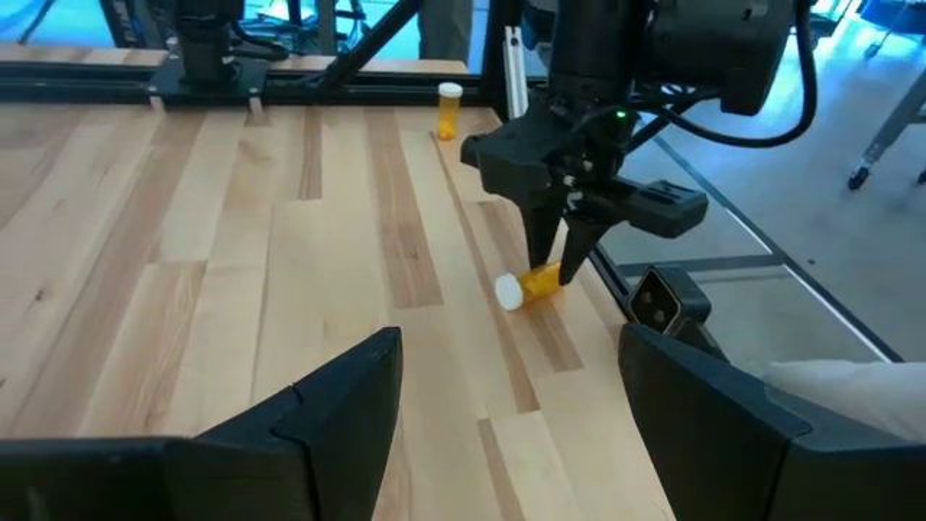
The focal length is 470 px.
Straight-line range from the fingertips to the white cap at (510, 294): 258mm.
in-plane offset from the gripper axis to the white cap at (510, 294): Right 22mm, down 91mm.
